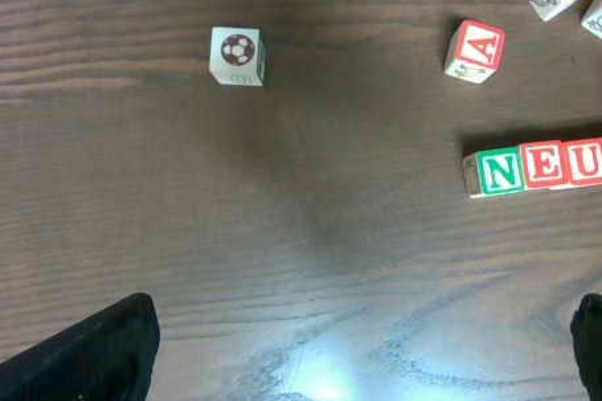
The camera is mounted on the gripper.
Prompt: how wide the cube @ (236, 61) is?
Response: 3.4 centimetres

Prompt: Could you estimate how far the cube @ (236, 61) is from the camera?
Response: 27.6 centimetres

